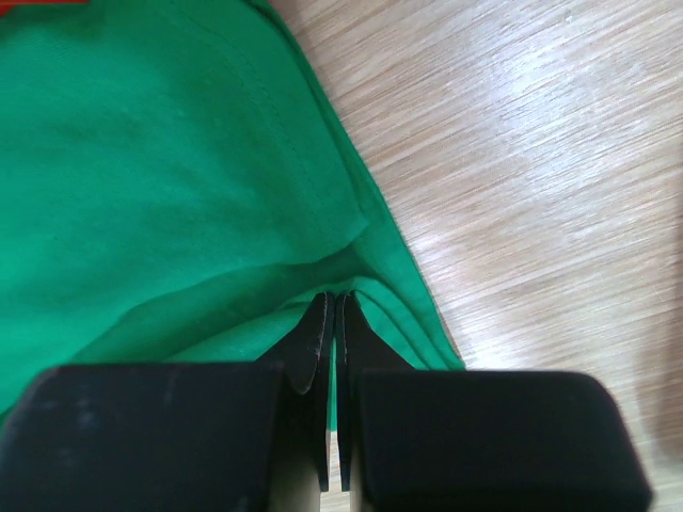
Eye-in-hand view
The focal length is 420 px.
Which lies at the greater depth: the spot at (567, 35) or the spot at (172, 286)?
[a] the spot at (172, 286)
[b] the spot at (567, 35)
a

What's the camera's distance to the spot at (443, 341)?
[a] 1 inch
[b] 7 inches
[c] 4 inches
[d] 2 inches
b

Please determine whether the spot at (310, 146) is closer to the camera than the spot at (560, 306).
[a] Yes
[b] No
a

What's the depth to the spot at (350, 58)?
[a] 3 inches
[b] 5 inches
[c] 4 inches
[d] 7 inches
b

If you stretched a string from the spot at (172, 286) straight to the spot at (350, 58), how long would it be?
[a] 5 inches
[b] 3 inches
a

